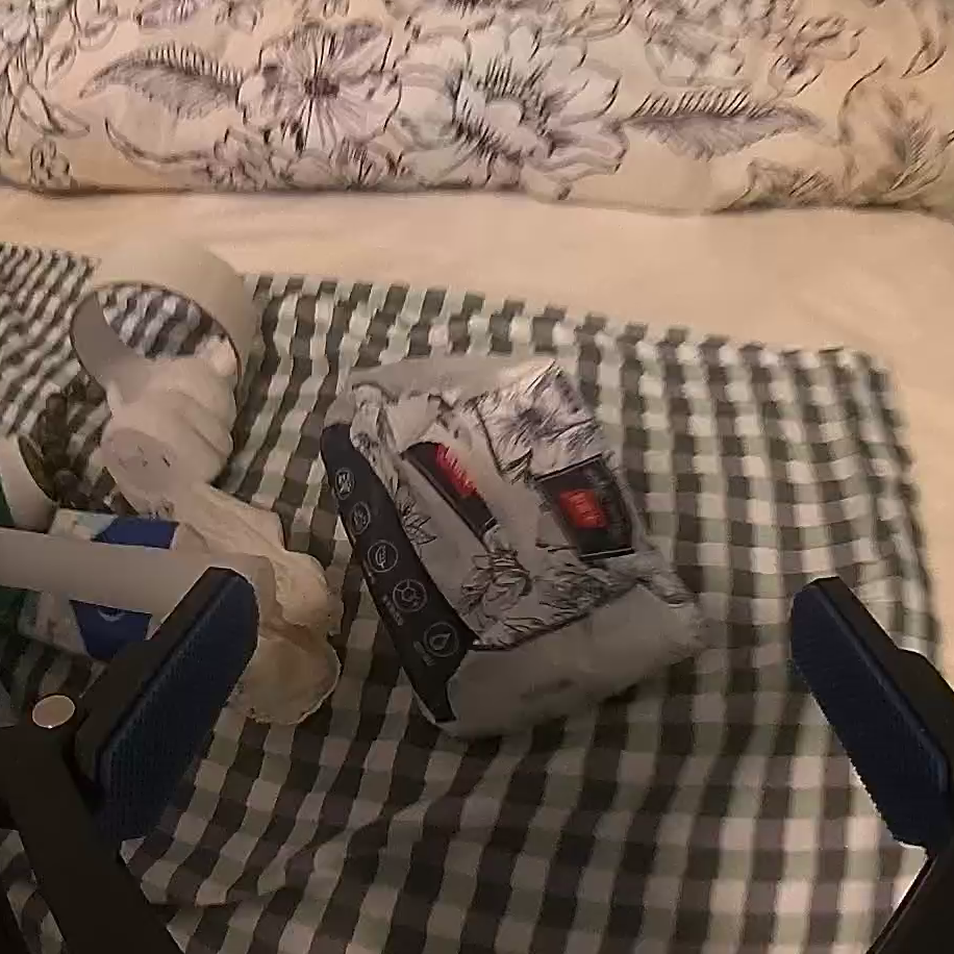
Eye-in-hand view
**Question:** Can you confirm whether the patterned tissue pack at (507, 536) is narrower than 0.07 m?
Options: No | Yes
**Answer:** No

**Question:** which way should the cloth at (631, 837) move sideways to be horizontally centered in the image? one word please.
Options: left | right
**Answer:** left

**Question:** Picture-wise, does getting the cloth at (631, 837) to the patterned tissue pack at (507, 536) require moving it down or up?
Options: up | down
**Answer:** up

